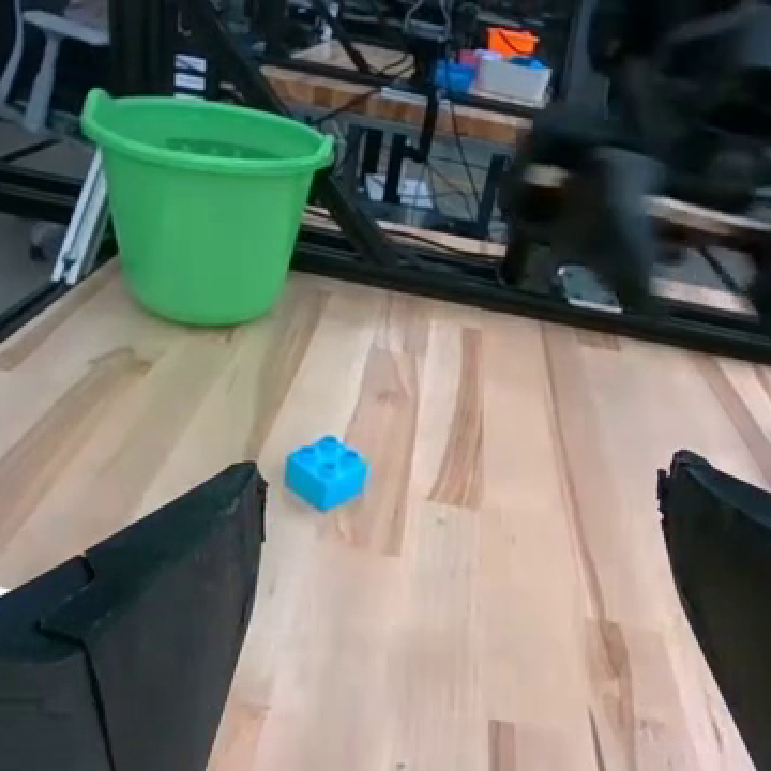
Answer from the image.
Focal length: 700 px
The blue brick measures 4.0 centimeters across.
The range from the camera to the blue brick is 36.6 centimeters.
